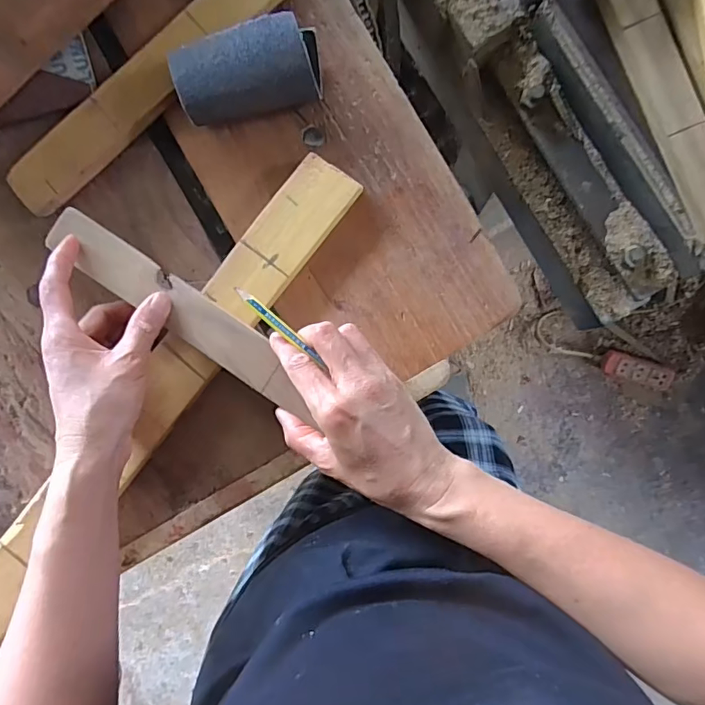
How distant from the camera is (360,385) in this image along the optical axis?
319 mm

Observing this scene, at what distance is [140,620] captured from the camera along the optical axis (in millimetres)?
1225

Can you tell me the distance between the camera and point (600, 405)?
1.195m

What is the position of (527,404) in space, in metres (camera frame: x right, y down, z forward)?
(0.424, 0.125, 1.208)

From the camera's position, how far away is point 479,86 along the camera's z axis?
0.517 metres

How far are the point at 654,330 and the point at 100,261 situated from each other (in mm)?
1209

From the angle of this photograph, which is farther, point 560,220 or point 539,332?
point 539,332

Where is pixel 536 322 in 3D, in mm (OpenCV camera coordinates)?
(440, -72, 1192)

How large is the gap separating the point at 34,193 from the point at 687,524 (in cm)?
141.8

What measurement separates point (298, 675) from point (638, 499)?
3.888 feet

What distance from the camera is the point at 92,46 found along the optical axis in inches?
16.22

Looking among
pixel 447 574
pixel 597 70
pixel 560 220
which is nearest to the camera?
pixel 447 574

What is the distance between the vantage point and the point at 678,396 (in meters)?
1.205

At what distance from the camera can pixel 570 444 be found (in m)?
1.201

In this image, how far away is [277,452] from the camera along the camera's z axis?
0.397 m

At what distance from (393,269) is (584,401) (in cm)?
97.7

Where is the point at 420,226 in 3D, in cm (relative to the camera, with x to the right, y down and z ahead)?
(5.3, -10.0, 39.4)

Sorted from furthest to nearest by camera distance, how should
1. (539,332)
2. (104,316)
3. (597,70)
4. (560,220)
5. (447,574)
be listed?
1. (539,332)
2. (560,220)
3. (597,70)
4. (104,316)
5. (447,574)

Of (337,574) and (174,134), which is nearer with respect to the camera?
(337,574)

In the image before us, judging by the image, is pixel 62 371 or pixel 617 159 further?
pixel 617 159

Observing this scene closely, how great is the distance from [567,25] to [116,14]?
0.396 meters

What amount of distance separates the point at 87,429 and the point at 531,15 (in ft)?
1.776

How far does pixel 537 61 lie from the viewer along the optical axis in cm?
49.8
